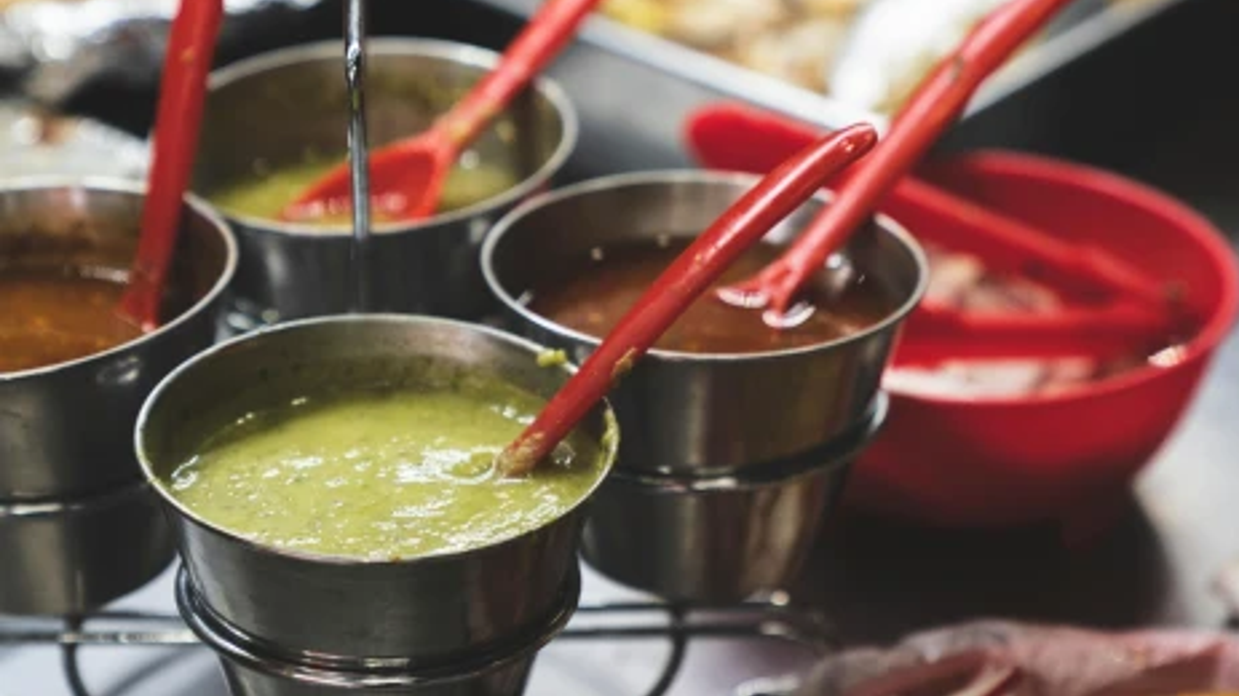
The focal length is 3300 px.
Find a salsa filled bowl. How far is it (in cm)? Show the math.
Pixel: (367, 488)
Opposite edges: (143, 461), (582, 509)
Size in the image = √((582 − 143)² + (509 − 461)²) = 442 px
Physical size ≈ 10.0 cm
Distance from the camera = focal length × physical size ÷ size in the image = 3300 × 10.0 ÷ 442 = 74.7 cm
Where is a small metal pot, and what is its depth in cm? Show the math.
Pixel: (335, 584)
Opposite edges: (153, 397), (555, 606)
Size in the image = √((555 − 153)² + (606 − 397)²) = 453 px
Physical size ≈ 9.9 cm
Distance from the camera = focal length × physical size ÷ size in the image = 3300 × 9.9 ÷ 453 = 72.1 cm
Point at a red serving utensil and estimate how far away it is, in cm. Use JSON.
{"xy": [191, 70], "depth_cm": 80.3}
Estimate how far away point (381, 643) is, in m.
0.72
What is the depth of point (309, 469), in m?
0.75
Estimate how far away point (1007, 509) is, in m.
0.93
